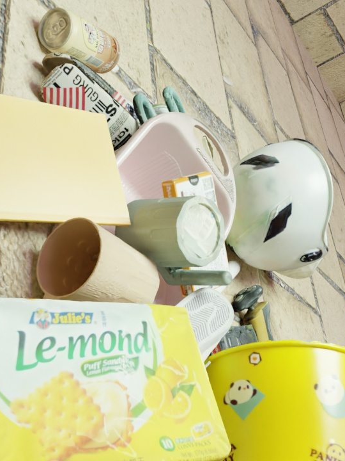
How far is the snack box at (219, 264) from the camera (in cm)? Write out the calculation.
Opposite edges: (186, 176), (207, 287)
Physical span: about 14.7 cm
Span in pixels = sqrt((207 - 186)^2 + (287 - 176)^2) = 113 px
Focal length: about 590 px
Distance = focal length * physical span / span in pixels = 590 * 14.7 / 113 = 76.8 cm
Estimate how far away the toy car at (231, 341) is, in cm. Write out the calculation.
Opposite edges: (211, 353), (258, 340)
Physical span: about 7.3 cm
Span in pixels = sqrt((258 - 211)^2 + (353 - 340)^2) = 49 px
Distance = focal length * physical span / span in pixels = 590 * 7.3 / 49 = 87.9 cm
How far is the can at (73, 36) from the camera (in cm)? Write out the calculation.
Opposite edges: (39, 22), (118, 60)
Physical span: about 12.1 cm
Span in pixels = sqrt((118 - 39)^2 + (60 - 22)^2) = 88 px
Distance = focal length * physical span / span in pixels = 590 * 12.1 / 88 = 81.1 cm
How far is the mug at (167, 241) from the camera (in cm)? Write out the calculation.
Opposite edges: (115, 234), (224, 234)
Physical span: about 12.7 cm
Span in pixels = 224 - 115 = 109 px
Distance = focal length * physical span / span in pixels = 590 * 12.7 / 109 = 68.7 cm
